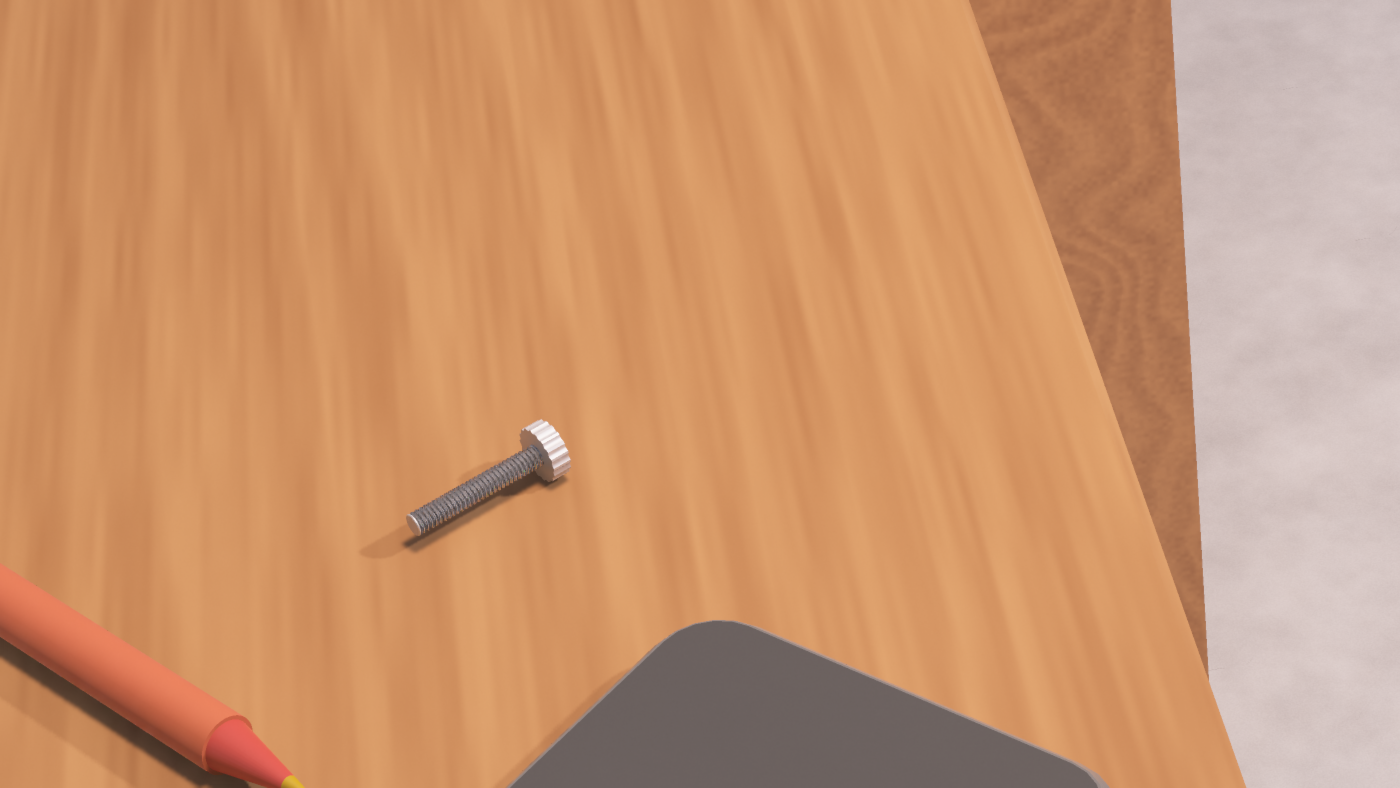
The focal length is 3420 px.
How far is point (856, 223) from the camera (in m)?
0.590
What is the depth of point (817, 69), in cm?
63.0
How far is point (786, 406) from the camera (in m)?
0.552
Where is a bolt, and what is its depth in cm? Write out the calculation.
Location: (532, 457)
Edge pixels: (409, 525), (562, 440)
Apparent size = √((562 − 409)² + (525 − 440)²) = 175 px
Real size ≈ 2.8 cm
Depth = focal length × real size ÷ apparent size = 3420 × 2.8 ÷ 175 = 54.7 cm
